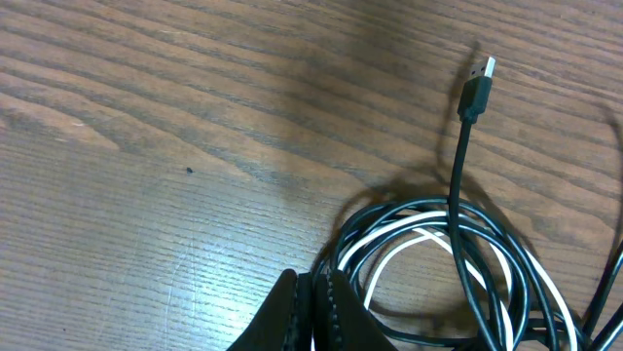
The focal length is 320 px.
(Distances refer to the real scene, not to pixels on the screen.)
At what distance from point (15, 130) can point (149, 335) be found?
136 millimetres

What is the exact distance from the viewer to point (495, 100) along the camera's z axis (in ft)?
0.59

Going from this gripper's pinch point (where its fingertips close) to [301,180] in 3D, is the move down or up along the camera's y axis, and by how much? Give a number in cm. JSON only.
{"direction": "up", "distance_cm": 3.1}

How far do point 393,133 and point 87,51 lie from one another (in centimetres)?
17.5

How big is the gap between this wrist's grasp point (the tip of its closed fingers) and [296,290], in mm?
16

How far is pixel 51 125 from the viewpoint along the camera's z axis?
6.77 inches

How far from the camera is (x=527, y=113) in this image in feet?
0.60

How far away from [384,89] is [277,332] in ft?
0.49

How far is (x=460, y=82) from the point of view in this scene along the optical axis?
7.06 inches

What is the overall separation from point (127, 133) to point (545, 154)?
240mm

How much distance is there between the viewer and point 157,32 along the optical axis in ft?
0.56

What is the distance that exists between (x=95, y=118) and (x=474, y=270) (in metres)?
0.22

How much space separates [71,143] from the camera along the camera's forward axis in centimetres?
17.3

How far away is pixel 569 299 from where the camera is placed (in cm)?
19.0

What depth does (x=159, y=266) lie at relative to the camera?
17.9cm

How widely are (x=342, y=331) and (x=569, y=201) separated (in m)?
0.19

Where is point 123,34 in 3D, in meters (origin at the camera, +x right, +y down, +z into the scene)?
(-0.104, -0.077, 0.171)

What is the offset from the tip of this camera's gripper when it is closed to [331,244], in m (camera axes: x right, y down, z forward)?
(0.011, 0.006, 0.087)

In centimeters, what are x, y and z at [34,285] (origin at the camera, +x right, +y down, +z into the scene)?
(-15.8, 6.2, 17.7)

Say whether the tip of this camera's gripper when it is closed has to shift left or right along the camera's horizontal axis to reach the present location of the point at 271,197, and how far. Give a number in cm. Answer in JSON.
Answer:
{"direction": "left", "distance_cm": 2.3}

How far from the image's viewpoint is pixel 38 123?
0.563ft

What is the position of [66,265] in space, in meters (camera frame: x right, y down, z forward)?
(-0.140, 0.051, 0.177)
